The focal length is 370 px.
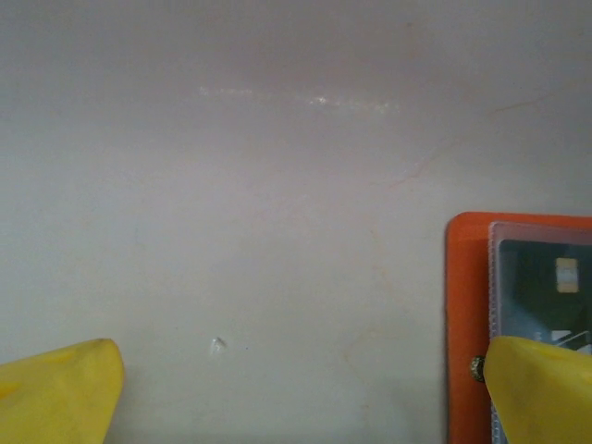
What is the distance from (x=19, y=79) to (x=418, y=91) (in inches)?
5.28

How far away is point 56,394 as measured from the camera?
7.2cm

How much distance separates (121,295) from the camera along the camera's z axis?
110 millimetres

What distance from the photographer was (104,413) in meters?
0.087

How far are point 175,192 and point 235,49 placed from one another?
0.054 metres

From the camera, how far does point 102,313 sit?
0.109 metres

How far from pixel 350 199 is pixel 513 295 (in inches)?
2.38

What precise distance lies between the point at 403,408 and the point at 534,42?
144 millimetres

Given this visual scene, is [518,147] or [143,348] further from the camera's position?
[518,147]

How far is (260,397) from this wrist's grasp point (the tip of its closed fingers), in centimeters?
2.9

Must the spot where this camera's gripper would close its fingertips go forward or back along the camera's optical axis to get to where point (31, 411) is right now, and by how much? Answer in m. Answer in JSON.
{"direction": "back", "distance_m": 0.027}

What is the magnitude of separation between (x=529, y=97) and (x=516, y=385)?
10.8 centimetres

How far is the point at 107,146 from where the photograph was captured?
11.6 cm

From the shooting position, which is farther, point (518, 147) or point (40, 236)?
point (518, 147)

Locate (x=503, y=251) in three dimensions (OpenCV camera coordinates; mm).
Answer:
(67, 10, 118)

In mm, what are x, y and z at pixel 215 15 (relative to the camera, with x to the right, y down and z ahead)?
(-29, -72, 126)

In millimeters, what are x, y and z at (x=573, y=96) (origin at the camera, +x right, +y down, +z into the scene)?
(107, -48, 139)

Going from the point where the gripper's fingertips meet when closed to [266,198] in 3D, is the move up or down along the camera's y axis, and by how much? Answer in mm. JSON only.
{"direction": "up", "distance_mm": 42}

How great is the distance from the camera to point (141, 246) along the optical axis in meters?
0.113

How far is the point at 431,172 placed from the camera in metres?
0.128

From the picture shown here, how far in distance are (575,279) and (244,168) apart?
0.115 m

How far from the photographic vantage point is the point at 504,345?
0.085 m

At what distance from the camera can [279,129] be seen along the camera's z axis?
0.123 metres

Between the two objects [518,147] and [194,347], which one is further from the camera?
[518,147]

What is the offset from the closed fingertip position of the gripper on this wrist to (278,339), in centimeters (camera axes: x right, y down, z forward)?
(-0.7, 0.2, 2.0)
